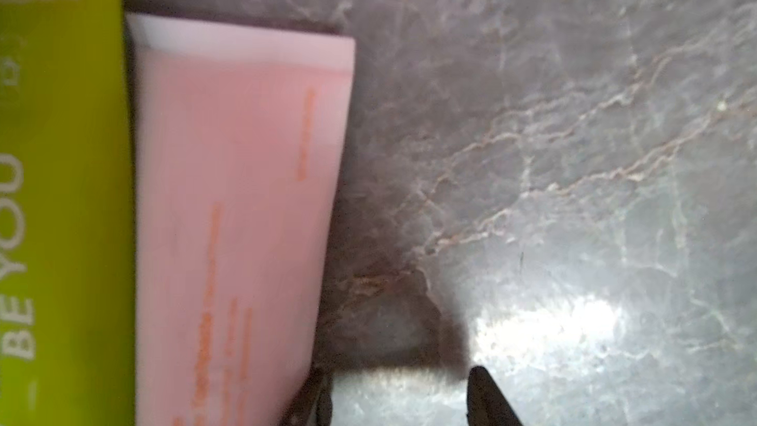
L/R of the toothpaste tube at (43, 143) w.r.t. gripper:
left
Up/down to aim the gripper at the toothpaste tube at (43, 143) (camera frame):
up
